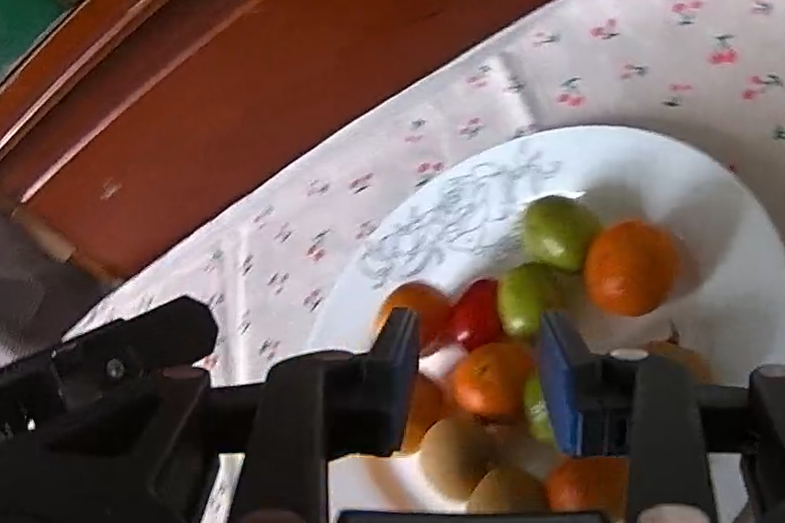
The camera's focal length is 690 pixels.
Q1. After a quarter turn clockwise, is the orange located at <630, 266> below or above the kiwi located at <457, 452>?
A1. below

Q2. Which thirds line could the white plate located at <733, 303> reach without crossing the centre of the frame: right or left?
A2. right

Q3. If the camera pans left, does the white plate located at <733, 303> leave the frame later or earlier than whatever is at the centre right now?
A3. earlier

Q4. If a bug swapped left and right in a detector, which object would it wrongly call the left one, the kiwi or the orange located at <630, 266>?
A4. the orange

